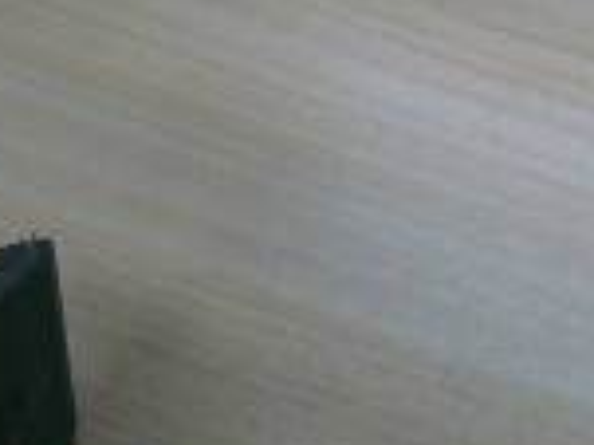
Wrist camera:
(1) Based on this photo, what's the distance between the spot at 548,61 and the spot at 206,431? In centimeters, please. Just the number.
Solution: 6.8
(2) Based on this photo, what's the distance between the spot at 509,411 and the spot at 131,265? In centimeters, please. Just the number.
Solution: 5.0
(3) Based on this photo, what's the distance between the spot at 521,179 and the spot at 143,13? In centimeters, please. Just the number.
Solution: 6.0
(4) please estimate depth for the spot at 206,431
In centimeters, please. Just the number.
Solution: 9.9
